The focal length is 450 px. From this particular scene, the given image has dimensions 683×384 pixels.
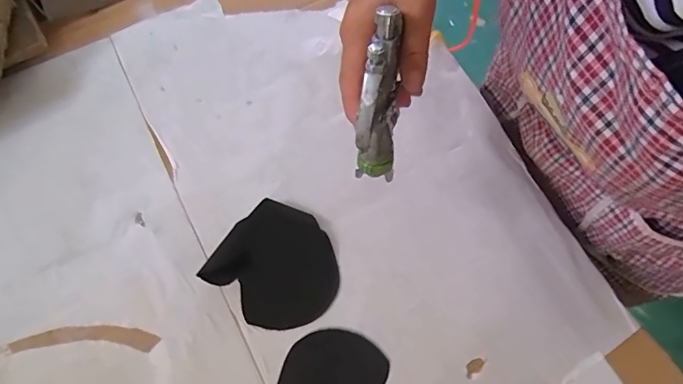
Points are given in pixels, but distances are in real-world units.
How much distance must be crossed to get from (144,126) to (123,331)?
0.730ft

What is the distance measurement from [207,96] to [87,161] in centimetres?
15.1

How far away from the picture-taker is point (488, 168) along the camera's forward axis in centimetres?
51.0

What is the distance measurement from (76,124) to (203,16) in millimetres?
200

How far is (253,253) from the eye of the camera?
1.523 ft

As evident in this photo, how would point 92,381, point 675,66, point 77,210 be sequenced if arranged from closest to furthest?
point 675,66
point 92,381
point 77,210

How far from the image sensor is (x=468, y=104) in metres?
0.546

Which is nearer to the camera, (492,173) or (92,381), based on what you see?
(92,381)

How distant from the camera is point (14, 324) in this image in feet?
1.485

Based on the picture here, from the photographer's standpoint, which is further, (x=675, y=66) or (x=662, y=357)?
(x=662, y=357)

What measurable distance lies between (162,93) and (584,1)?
17.71 inches

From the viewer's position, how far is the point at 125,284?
46.5cm

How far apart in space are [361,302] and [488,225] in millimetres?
159

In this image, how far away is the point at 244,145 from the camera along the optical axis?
1.687ft

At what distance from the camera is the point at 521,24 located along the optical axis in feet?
1.007

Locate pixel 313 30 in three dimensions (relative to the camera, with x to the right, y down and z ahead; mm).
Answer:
(-36, -204, 569)

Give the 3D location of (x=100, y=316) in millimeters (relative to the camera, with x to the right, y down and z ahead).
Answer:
(-245, 126, 457)

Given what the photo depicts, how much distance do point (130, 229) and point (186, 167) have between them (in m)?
0.088

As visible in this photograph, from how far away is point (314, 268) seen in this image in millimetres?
468

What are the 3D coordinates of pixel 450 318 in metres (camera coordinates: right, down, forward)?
(0.111, 0.129, 0.460)

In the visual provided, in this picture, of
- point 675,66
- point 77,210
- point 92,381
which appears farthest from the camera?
point 77,210

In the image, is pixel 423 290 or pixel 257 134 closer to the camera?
pixel 423 290

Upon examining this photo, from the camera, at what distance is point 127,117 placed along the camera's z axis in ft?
1.684
